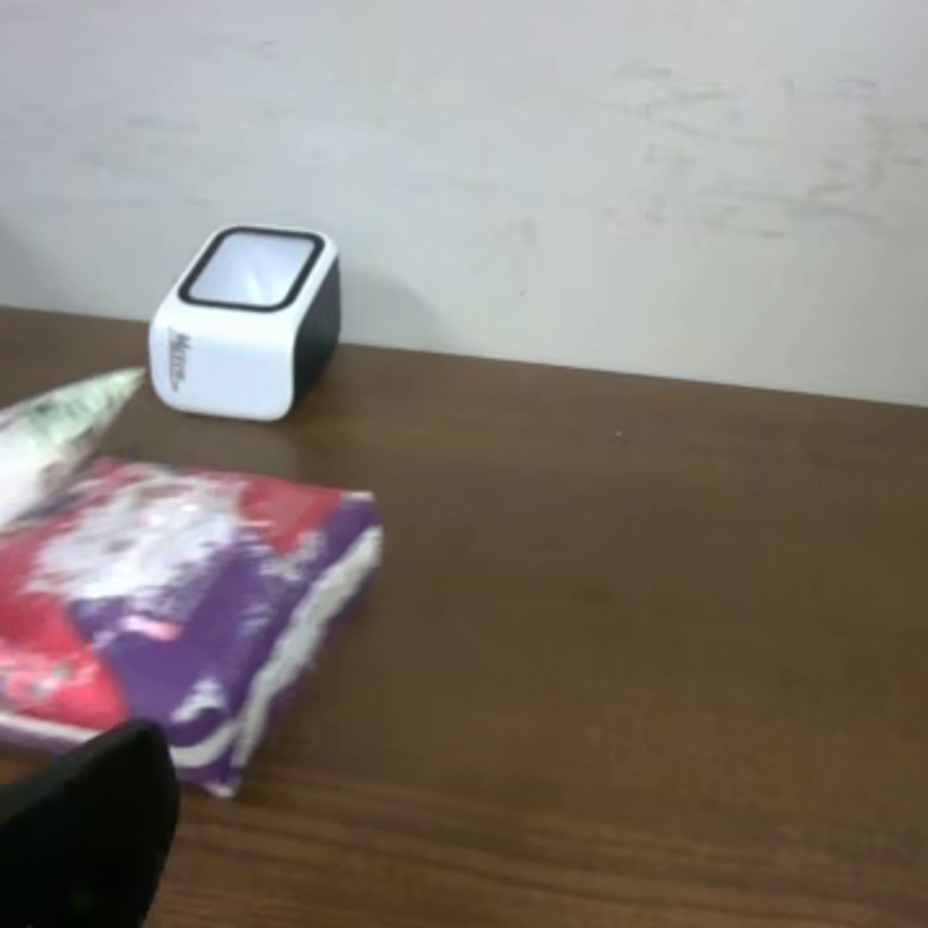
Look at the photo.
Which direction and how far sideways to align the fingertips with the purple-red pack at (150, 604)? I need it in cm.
Around 14.3 centimetres left.

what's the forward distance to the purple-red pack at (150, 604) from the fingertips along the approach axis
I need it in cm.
About 15.8 centimetres.

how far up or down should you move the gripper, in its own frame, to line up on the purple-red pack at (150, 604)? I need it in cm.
Move 8.6 centimetres down.

